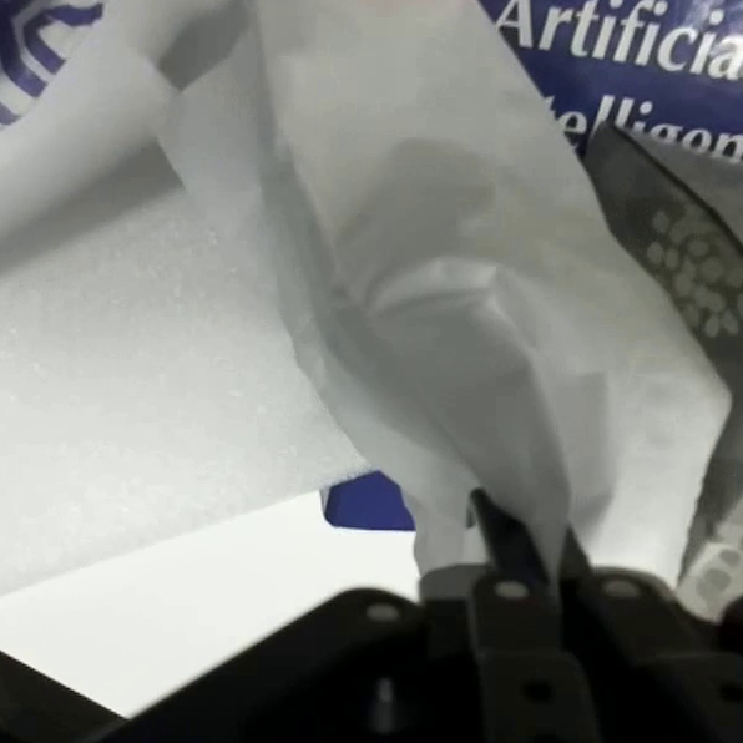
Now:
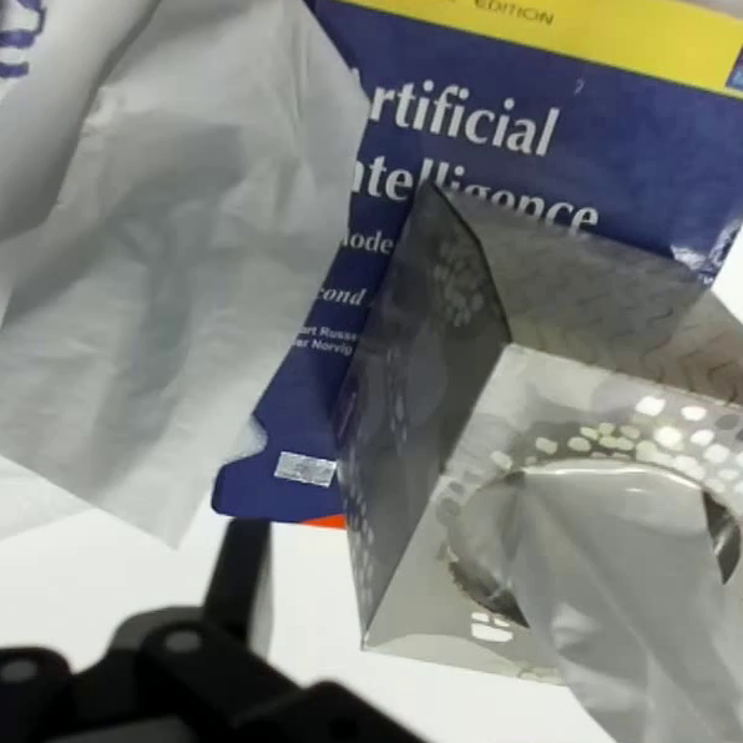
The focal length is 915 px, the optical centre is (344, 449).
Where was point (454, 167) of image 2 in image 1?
[639, 104]
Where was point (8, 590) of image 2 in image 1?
[89, 606]
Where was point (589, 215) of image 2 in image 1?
out of view
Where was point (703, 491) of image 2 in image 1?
out of view
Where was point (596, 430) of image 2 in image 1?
out of view
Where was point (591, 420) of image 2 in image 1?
out of view
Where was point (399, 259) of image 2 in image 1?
hidden
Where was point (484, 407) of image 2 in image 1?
out of view
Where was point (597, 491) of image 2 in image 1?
out of view
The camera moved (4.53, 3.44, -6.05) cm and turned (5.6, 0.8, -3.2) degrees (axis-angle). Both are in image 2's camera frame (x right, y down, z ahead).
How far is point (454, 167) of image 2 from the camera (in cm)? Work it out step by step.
In image 1: (639, 104)
Lens distortion: small
Without the rotation = (639, 104) rotated by (-5.6, -0.8, 3.2) degrees = (632, 220)
Parallax in x = 632 - 454 = 178 px
Pixels from centre = 632 - 344 = 288 px
Depth = (focal length * move right - pixels from centre * move ahead) / parallax = (915 * 4.53 - 288 * (-6.05)) / 178 = (4144.95 - (-1742.4)) / 178 = 5887.35 / 178 = 33.1 cm
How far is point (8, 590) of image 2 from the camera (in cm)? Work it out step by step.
In image 1: (89, 606)
Lens distortion: small
Without the rotation = (89, 606) rotated by (-5.6, -0.8, 3.2) degrees = (58, 685)
Parallax in y = 685 - 590 = 95 px
Pixels from centre = 685 - 449 = 236 px
Depth = (focal length * move down - pixels from centre * move ahead) / parallax = (915 * 3.44 - 236 * (-6.05)) / 95 = (3147.6 - (-1427.8)) / 95 = 4575.4 / 95 = 48.2 cm
